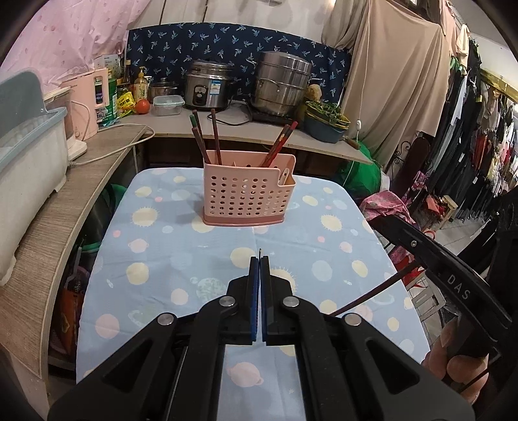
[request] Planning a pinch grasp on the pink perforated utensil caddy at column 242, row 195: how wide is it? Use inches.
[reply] 7.0 inches
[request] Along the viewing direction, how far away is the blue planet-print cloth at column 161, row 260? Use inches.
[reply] 12.8 inches
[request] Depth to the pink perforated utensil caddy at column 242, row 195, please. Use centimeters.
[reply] 37.8 centimeters
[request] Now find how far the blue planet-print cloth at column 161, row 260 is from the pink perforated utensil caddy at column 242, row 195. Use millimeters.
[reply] 198 millimeters
